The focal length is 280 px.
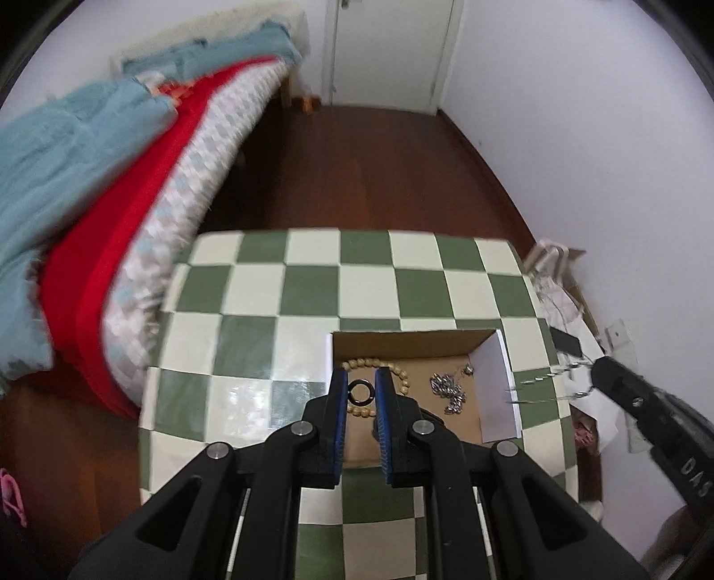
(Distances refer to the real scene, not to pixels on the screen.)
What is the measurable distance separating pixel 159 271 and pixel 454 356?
450 millimetres

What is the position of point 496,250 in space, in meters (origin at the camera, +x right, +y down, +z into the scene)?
(0.236, -0.090, 0.423)

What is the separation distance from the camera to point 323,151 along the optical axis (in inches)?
51.33

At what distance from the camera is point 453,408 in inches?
11.01

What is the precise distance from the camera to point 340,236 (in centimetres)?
39.8

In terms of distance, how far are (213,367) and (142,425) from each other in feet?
0.42

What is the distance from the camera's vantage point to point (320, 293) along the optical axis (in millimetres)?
346

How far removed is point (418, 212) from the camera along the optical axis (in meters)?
1.11

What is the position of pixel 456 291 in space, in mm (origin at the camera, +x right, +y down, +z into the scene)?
(138, -16, 369)

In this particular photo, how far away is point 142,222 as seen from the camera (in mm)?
348

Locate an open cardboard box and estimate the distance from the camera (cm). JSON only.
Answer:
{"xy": [414, 343], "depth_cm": 27.5}

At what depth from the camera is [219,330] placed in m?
0.30

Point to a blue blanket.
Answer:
(89, 178)

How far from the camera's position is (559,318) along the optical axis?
0.67 metres

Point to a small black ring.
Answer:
(360, 391)

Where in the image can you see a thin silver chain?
(544, 383)

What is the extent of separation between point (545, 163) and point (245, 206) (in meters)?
1.29

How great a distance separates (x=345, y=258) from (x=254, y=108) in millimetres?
810

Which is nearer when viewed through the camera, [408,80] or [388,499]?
[388,499]

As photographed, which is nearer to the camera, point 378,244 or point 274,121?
point 378,244

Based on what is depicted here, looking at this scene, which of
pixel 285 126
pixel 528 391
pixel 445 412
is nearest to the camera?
pixel 445 412

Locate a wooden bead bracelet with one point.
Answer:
(403,378)
